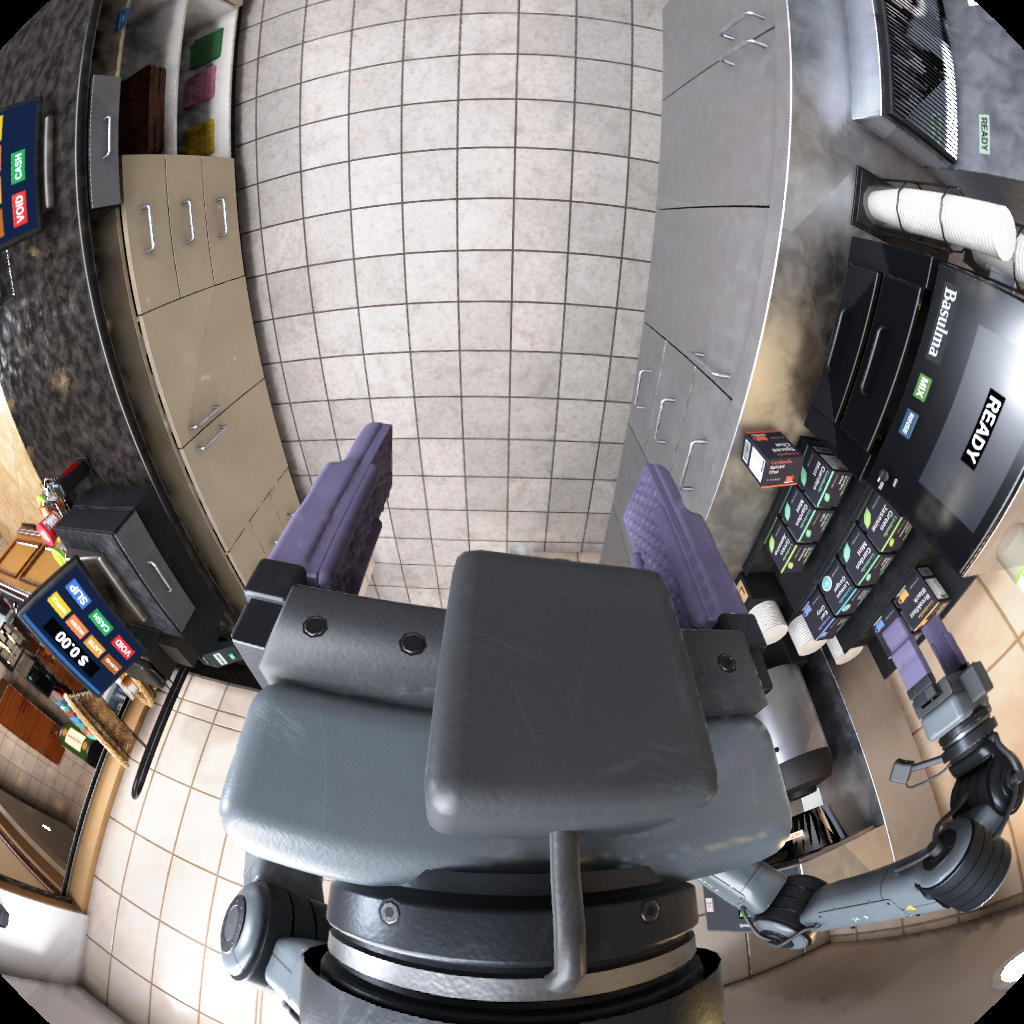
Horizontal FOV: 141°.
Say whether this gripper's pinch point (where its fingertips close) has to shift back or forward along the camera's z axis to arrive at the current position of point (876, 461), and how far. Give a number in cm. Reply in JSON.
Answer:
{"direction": "forward", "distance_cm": 35.6}

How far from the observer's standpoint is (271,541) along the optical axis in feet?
5.282

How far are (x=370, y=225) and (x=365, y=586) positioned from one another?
1733 mm

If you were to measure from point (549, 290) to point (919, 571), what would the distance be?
143.9 centimetres

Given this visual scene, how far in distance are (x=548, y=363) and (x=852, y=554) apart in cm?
126.7

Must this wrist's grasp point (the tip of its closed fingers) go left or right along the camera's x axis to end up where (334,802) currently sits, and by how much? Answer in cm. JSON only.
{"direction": "left", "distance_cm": 2.5}

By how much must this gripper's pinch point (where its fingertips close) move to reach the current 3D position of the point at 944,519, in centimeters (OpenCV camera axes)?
(65.6, 2.6, 22.8)

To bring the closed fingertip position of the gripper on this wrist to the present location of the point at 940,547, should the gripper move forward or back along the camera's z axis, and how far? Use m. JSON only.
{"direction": "forward", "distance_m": 0.237}

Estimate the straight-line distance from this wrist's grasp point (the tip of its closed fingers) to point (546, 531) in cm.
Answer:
197.7

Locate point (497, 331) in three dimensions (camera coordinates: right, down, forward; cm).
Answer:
(-5.6, -69.2, 149.3)

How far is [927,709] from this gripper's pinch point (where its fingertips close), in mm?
450

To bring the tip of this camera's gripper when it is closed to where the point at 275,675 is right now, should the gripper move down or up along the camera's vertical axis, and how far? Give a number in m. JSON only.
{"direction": "down", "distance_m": 0.042}

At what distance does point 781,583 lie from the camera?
925 millimetres

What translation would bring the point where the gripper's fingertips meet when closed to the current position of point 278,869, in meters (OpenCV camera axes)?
(-0.199, 0.317, 0.060)

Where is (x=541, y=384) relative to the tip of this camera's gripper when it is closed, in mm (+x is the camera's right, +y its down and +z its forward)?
(118, -502, 1473)

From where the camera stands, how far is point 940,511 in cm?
39.3

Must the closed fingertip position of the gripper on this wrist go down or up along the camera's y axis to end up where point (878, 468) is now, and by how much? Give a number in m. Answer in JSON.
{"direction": "up", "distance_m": 0.059}

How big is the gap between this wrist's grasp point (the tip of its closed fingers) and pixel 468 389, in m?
1.577

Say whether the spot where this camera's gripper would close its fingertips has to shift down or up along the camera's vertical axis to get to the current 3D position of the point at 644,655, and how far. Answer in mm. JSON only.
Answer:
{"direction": "down", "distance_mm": 32}

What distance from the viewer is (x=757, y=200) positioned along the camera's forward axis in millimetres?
549
